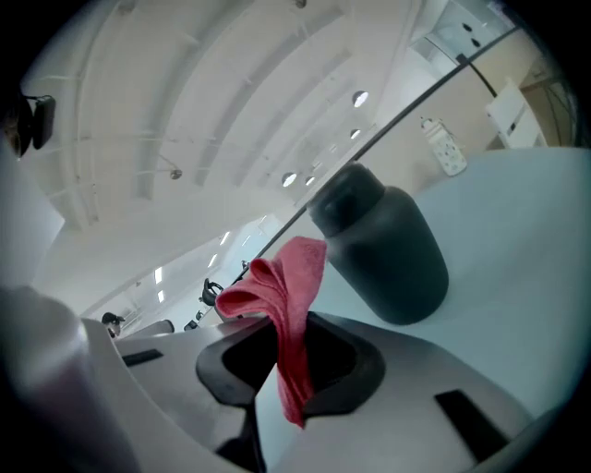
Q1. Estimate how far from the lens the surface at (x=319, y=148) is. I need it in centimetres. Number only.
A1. 526.5

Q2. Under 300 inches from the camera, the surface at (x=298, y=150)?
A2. yes

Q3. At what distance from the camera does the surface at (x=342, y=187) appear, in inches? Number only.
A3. 5.1

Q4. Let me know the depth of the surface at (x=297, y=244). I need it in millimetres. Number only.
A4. 107

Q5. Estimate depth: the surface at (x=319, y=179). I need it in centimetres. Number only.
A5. 612.6

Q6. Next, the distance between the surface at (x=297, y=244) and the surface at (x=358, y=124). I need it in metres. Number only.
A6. 7.092

